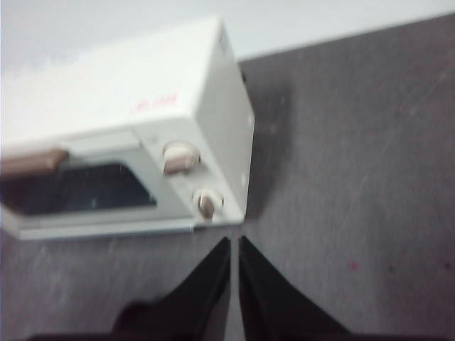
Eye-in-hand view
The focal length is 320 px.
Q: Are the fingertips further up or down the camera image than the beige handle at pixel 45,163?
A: down
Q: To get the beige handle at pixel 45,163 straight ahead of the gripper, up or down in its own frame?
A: down
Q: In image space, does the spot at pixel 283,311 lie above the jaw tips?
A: no
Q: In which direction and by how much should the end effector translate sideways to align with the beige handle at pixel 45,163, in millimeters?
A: 181 millimeters left
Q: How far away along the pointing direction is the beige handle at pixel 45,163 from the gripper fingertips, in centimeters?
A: 18.7 centimeters
